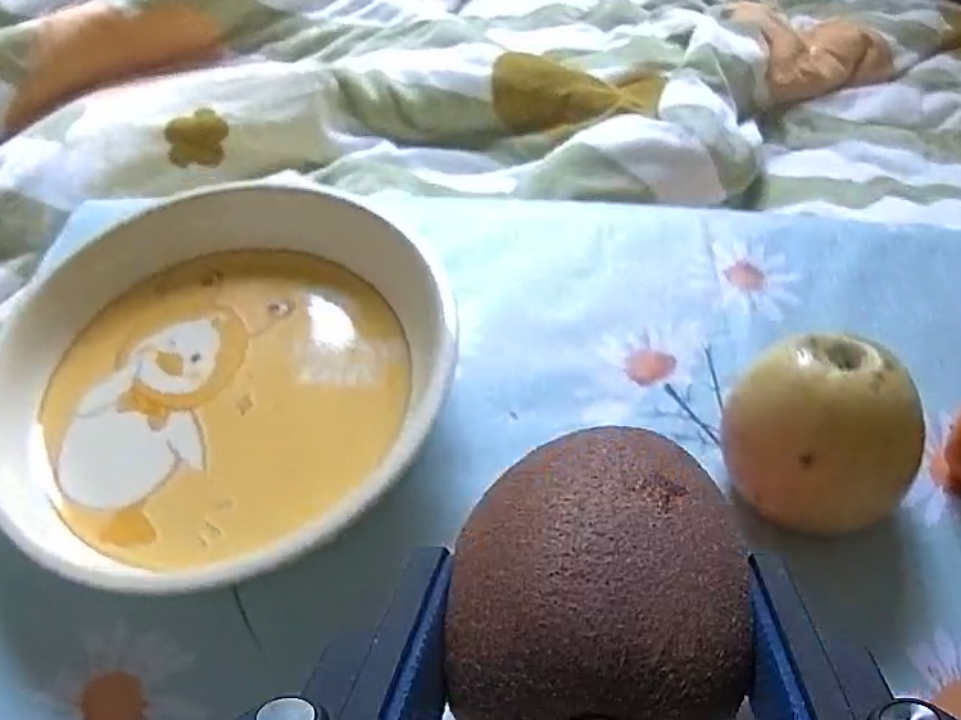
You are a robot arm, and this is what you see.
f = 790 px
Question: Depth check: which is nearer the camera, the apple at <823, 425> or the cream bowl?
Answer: The apple is nearer the lens.

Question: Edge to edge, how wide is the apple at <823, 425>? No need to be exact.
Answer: Looks like 7 cm.

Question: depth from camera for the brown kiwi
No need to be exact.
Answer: Roughly 10 cm.

